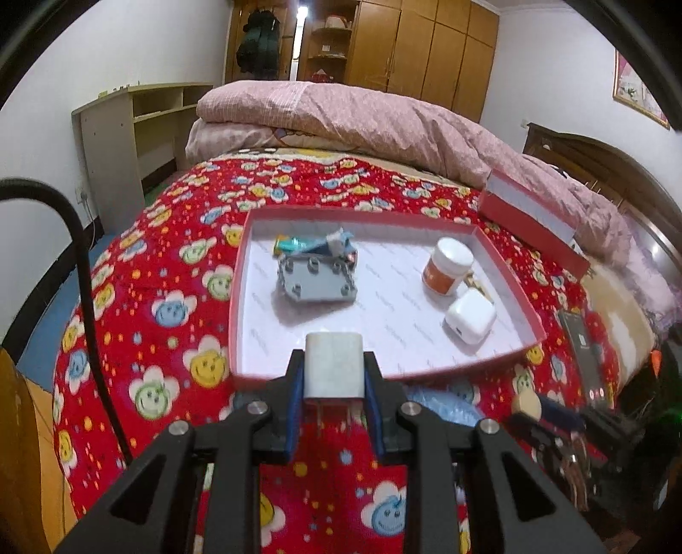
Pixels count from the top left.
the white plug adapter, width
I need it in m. 0.024
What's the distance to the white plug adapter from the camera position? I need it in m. 0.104
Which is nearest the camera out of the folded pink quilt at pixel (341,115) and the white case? white case
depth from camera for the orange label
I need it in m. 0.233
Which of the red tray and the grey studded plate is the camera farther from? grey studded plate
